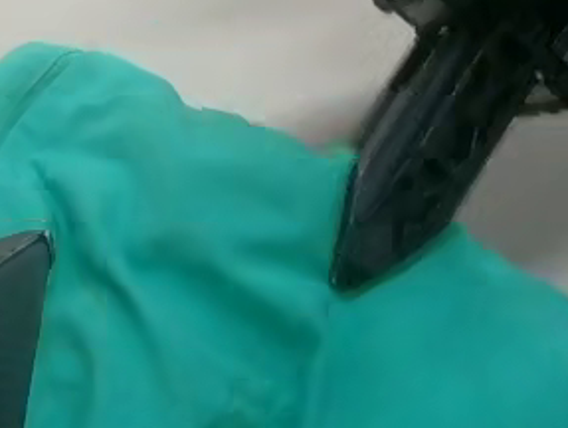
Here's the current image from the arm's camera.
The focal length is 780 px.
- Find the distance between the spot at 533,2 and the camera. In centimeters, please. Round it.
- The depth is 19cm.
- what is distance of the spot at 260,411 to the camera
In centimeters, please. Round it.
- 19cm from the camera.
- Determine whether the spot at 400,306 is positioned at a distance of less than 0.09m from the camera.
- Nope.
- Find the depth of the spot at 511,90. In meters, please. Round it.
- Somewhere near 0.20m.
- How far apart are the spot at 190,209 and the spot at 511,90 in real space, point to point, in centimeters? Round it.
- ~9cm
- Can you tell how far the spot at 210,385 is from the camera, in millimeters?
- Approximately 188mm.
